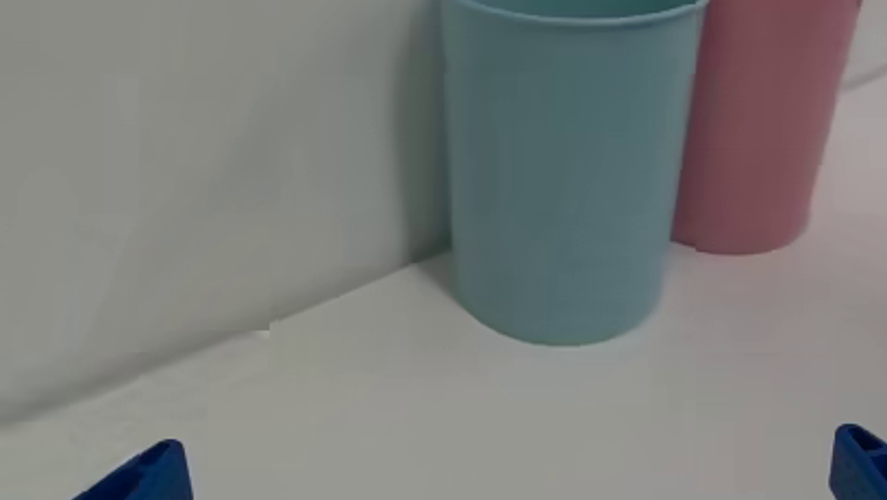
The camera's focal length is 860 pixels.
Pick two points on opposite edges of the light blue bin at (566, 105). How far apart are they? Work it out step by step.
Actual span: about 14.4 cm
Edges: (448, 120), (679, 160)
Apparent span = sqrt((679 - 448)^2 + (160 - 120)^2) = 234 px
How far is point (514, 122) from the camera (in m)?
0.478
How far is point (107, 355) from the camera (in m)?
0.514
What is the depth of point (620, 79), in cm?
46.0
